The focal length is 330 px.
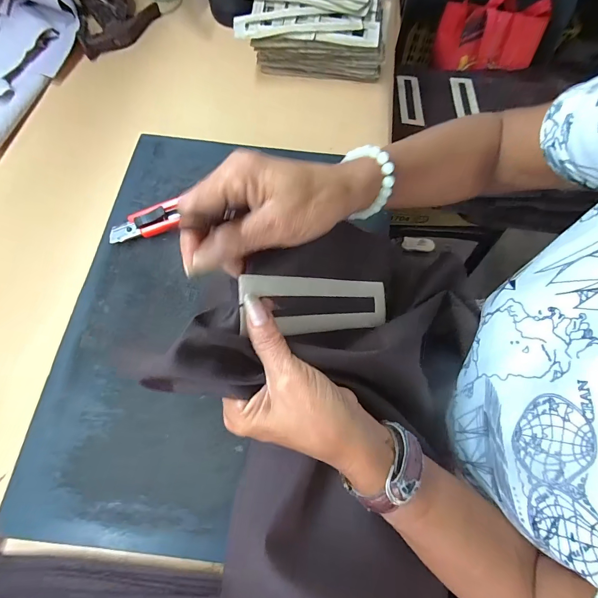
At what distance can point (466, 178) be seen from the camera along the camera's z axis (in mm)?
283

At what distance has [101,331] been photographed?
0.303 m

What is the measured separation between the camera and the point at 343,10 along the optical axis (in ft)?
1.352

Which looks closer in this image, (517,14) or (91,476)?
(91,476)

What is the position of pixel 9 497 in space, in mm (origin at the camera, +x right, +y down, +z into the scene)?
(-226, 155, 262)

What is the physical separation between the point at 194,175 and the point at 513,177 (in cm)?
31.4

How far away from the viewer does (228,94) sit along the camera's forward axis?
44.5 cm

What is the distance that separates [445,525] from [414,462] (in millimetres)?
49

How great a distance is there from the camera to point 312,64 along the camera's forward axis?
0.435 metres

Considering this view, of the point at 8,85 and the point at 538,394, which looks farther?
the point at 8,85

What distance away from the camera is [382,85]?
1.476 ft

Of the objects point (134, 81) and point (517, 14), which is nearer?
point (134, 81)

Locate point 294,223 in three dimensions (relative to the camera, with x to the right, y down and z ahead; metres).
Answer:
(-0.002, -0.045, 0.195)

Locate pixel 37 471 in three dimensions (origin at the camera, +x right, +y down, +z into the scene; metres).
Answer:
(-0.209, 0.138, 0.268)

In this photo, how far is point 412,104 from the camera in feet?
2.014

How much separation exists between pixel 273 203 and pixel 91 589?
1.042 ft

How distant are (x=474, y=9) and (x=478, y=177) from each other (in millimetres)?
688

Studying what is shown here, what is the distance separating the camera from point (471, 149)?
26.3 centimetres

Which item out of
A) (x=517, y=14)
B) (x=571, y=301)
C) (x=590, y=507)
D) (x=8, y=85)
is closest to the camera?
(x=590, y=507)

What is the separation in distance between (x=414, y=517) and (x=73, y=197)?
0.598 meters

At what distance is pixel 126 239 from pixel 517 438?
366 millimetres

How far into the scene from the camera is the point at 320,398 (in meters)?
0.180

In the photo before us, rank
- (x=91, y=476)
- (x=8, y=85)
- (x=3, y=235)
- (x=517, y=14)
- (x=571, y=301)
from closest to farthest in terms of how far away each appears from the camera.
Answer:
(x=571, y=301) → (x=91, y=476) → (x=8, y=85) → (x=3, y=235) → (x=517, y=14)
